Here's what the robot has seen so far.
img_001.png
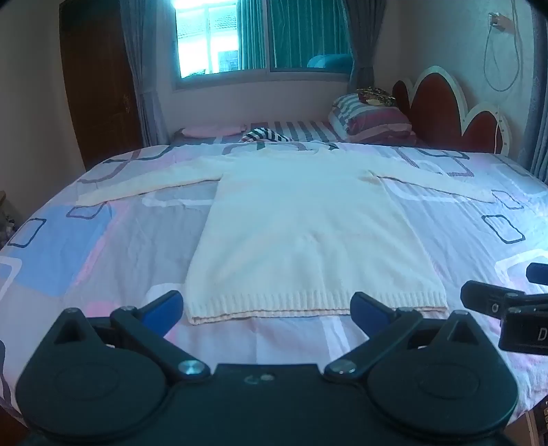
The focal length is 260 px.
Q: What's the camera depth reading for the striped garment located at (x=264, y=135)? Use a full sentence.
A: From the lens, the striped garment located at (x=264, y=135) is about 1.25m away.
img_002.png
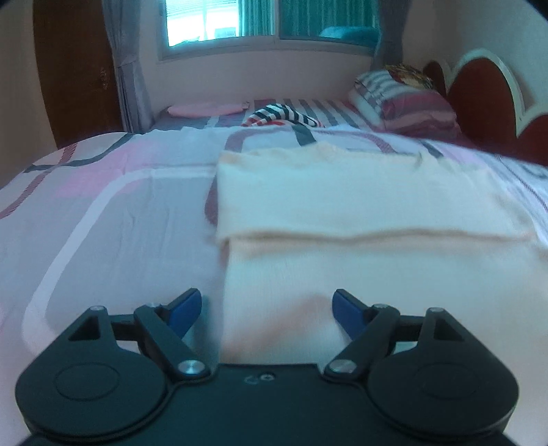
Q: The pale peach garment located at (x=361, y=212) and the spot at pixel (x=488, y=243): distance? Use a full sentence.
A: A string stretched from the pale peach garment located at (x=361, y=212) to the spot at pixel (x=488, y=243) would measure 0.15m.
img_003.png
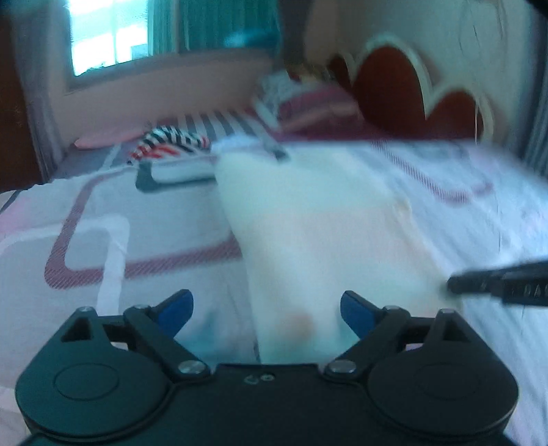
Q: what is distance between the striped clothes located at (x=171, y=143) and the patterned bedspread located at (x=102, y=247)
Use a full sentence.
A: Measured in 3D, the distance from the striped clothes located at (x=171, y=143) to the patterned bedspread located at (x=102, y=247) is 0.65m.
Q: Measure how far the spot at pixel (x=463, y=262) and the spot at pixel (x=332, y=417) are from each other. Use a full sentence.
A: The spot at pixel (x=463, y=262) and the spot at pixel (x=332, y=417) are 0.29m apart.
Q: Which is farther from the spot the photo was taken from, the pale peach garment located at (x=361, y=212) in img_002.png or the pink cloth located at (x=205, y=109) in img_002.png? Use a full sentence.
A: Of the pale peach garment located at (x=361, y=212) in img_002.png and the pink cloth located at (x=205, y=109) in img_002.png, the one with the larger depth is the pink cloth.
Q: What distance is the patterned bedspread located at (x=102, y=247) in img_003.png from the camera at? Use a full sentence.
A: The patterned bedspread located at (x=102, y=247) in img_003.png lies at roughly 0.23m from the camera.
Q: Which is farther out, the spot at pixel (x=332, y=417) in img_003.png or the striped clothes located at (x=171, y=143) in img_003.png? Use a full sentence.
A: Comparing the spot at pixel (x=332, y=417) in img_003.png with the striped clothes located at (x=171, y=143) in img_003.png, the object at greater depth is the striped clothes located at (x=171, y=143) in img_003.png.
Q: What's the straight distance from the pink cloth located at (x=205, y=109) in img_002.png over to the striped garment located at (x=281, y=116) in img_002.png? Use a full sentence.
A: The distance of the pink cloth located at (x=205, y=109) in img_002.png from the striped garment located at (x=281, y=116) in img_002.png is about 0.82m.
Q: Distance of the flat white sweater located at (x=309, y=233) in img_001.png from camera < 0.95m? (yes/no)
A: Yes.
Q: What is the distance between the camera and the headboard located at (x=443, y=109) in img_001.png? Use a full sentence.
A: Seen from the camera, the headboard located at (x=443, y=109) in img_001.png lies at a depth of 1.31m.
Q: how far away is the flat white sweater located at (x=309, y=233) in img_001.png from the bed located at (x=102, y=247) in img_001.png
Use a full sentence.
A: Measured point to point, the bed located at (x=102, y=247) in img_001.png and the flat white sweater located at (x=309, y=233) in img_001.png are 0.36m apart.
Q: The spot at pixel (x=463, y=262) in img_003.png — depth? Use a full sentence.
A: The scene depth at the spot at pixel (x=463, y=262) in img_003.png is 0.24m.
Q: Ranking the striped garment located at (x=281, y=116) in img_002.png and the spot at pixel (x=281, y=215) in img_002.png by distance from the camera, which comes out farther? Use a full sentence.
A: Depth comparison of the striped garment located at (x=281, y=116) in img_002.png and the spot at pixel (x=281, y=215) in img_002.png: the farther is the striped garment located at (x=281, y=116) in img_002.png.
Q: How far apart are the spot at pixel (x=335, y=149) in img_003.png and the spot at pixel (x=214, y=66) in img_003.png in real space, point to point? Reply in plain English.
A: Straight-line distance, the spot at pixel (x=335, y=149) in img_003.png to the spot at pixel (x=214, y=66) in img_003.png: 1.52m.
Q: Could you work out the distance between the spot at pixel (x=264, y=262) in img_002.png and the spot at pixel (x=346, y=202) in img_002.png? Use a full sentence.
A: The distance from the spot at pixel (x=264, y=262) in img_002.png to the spot at pixel (x=346, y=202) in img_002.png is 0.11m.
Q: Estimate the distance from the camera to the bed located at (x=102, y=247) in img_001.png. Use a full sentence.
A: Seen from the camera, the bed located at (x=102, y=247) in img_001.png lies at a depth of 0.38m.
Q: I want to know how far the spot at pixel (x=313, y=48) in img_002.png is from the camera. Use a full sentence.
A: The scene depth at the spot at pixel (x=313, y=48) in img_002.png is 1.48m.
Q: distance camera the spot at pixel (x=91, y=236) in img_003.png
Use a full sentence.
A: The picture puts the spot at pixel (x=91, y=236) in img_003.png at a depth of 0.25m.
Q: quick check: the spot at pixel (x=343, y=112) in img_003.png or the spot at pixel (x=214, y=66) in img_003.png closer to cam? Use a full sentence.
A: Comparing how far the spot at pixel (x=343, y=112) in img_003.png and the spot at pixel (x=214, y=66) in img_003.png are from the camera, the nearer is the spot at pixel (x=343, y=112) in img_003.png.
